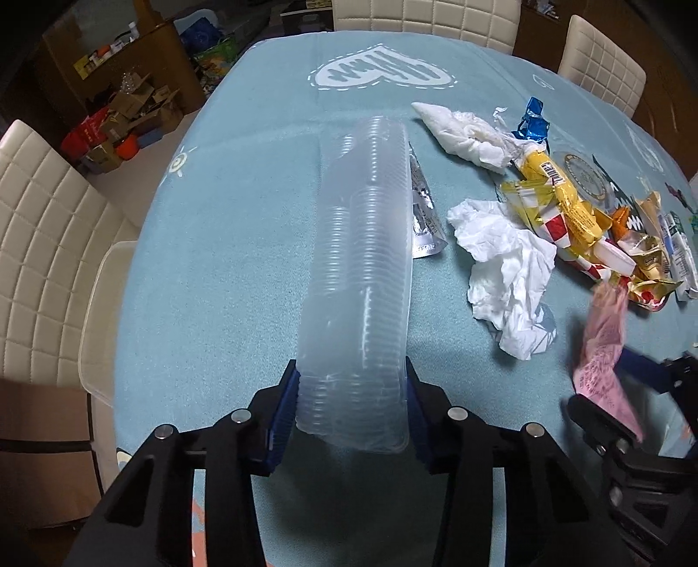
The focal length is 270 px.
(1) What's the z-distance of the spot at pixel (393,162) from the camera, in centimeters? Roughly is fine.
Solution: 12 cm
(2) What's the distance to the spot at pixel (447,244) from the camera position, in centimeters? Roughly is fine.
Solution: 14 cm
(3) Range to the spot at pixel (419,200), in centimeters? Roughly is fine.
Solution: 13 cm
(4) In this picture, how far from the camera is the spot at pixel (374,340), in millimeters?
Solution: 100 mm
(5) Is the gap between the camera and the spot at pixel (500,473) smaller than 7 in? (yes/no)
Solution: Yes
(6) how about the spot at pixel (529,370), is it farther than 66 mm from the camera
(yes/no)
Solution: Yes
